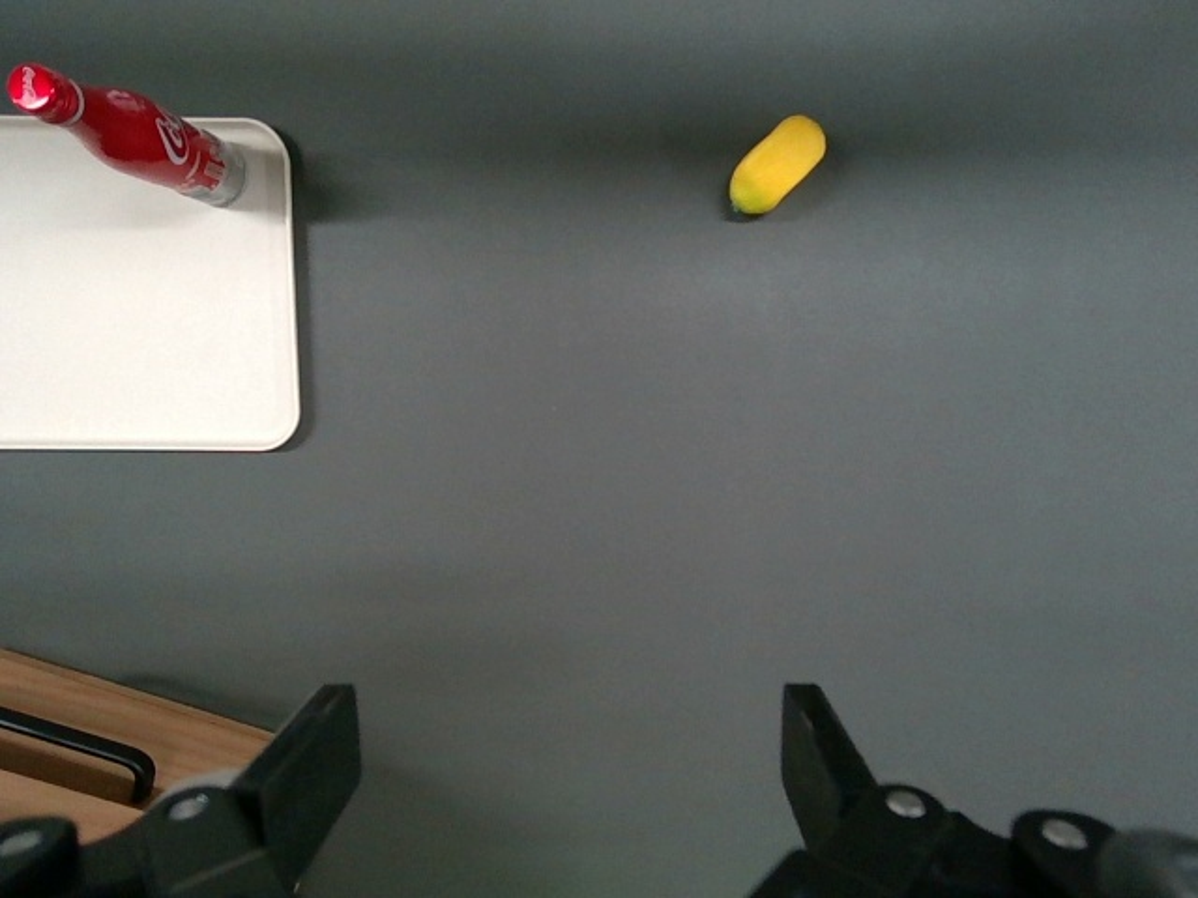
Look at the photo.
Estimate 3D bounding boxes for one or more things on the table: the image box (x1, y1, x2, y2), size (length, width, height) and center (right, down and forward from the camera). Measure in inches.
- yellow mango: [730, 116, 825, 215], [3.1, 1.6, 1.9], [5.3, -8.6, 22.0] in

